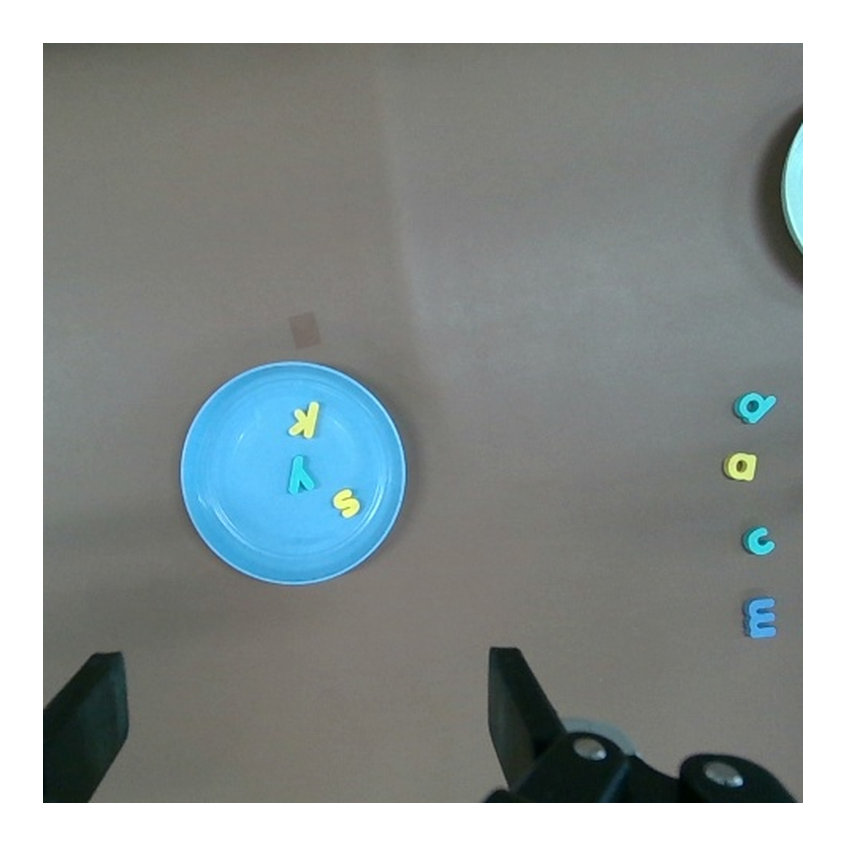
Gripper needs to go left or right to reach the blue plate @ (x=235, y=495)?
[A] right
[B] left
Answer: B
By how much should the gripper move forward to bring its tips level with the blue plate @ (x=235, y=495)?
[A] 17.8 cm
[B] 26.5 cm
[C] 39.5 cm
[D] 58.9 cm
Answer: C
